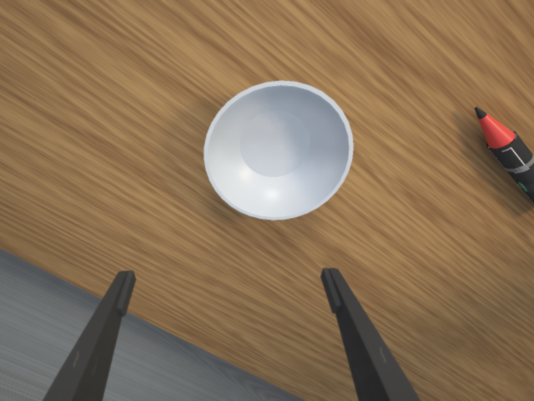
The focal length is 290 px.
Question: Do you know how far the fingertips are from the marker @ (522,166)?
A) 854 millimeters
B) 256 millimeters
C) 468 millimeters
Answer: B

Question: What is the distance that the fingertips are from the bowl @ (278,149)?
A) 150 millimeters
B) 1179 millimeters
C) 298 millimeters
D) 593 millimeters
Answer: A

Question: Approach-axis distance from fingertips to the spot at pixel (493,311), please.
A) 100 millimeters
B) 17 millimeters
C) 31 millimeters
D) 56 millimeters
Answer: A

